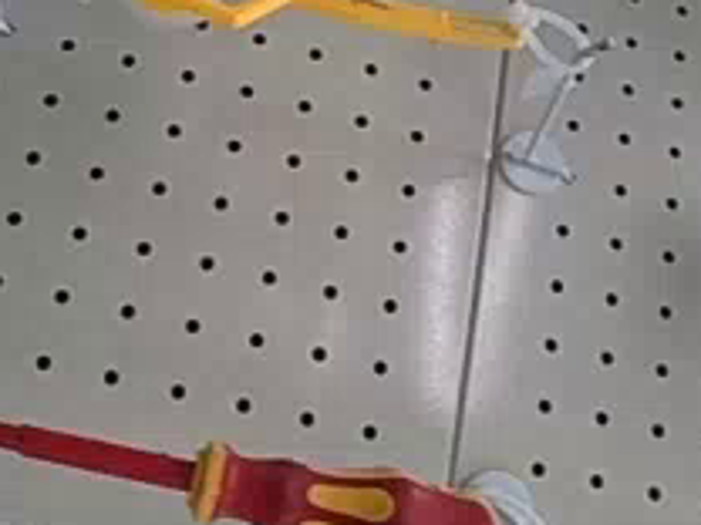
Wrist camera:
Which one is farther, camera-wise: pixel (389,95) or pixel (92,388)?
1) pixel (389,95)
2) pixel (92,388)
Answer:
1
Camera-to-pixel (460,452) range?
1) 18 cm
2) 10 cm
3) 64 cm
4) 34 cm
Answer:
4
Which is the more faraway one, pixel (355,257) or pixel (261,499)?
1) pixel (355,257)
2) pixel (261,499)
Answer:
1
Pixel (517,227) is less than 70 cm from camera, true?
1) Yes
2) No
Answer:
1
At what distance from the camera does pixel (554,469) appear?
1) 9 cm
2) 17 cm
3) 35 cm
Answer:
3
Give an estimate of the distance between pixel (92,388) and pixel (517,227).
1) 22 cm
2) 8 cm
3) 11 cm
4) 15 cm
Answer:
1
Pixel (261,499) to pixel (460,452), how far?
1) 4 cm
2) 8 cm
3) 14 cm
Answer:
3
